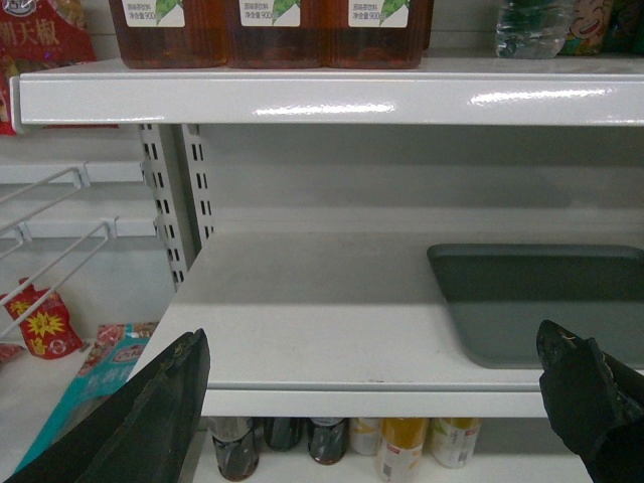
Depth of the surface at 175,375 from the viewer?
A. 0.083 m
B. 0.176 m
A. 0.083 m

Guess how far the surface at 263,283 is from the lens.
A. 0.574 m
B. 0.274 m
A. 0.574 m

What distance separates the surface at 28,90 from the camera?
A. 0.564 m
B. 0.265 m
B. 0.265 m

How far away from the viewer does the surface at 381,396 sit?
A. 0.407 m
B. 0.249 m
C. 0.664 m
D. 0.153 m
A. 0.407 m

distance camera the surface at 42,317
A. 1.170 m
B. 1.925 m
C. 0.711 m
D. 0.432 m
C. 0.711 m

